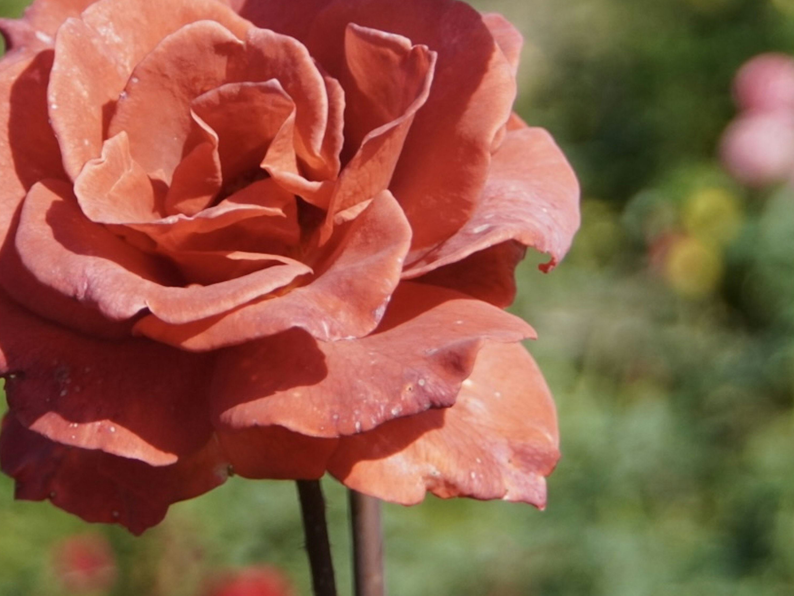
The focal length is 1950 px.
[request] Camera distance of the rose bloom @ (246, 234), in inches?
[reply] It's roughly 12 inches from the lens.
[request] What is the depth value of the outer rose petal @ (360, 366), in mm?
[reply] 295 millimetres or so.
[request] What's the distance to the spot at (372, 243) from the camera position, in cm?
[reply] The depth is 30 centimetres.
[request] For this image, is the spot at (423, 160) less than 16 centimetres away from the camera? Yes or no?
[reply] No.
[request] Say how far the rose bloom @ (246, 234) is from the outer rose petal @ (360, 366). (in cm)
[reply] That's roughly 3 centimetres.
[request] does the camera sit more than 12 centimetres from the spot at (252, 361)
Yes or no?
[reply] Yes.
